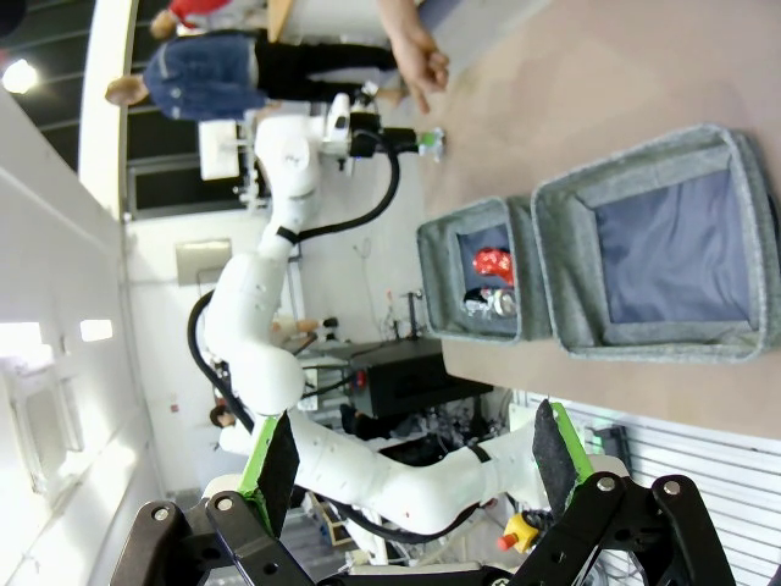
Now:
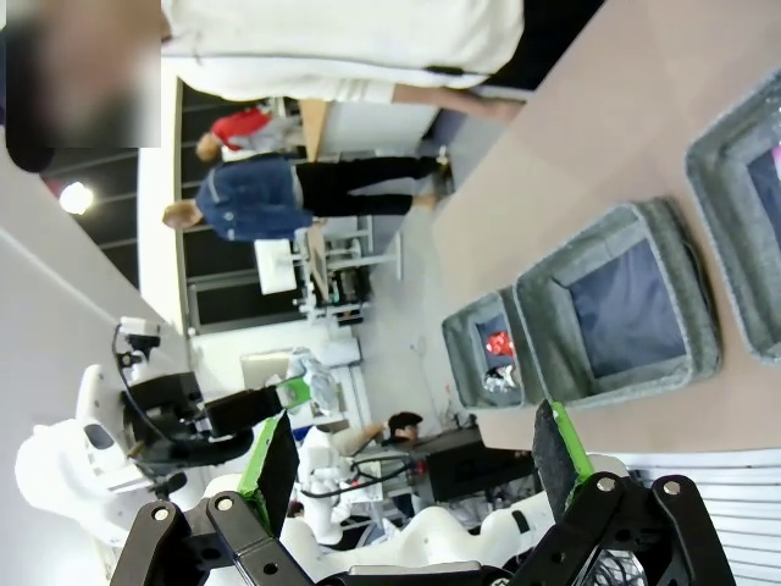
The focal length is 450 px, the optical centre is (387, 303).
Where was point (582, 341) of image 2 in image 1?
[602, 276]
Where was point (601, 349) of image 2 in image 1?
[624, 290]
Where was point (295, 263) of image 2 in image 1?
[240, 149]
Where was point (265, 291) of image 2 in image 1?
[205, 176]
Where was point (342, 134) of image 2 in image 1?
[308, 16]
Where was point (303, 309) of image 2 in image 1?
[243, 198]
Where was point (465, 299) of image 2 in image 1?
[444, 204]
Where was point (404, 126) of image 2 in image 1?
[376, 12]
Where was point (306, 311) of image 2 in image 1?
[247, 201]
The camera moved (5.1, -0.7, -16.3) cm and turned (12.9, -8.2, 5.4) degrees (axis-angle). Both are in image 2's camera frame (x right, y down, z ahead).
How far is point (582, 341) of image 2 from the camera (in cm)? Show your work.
Match in image 1: (602, 276)
Lens distortion: too large to triangulate
Depth ≈ 66.1 cm
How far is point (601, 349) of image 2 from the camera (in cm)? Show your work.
Match in image 1: (624, 290)
Lens distortion: too large to triangulate
Depth ≈ 62.5 cm
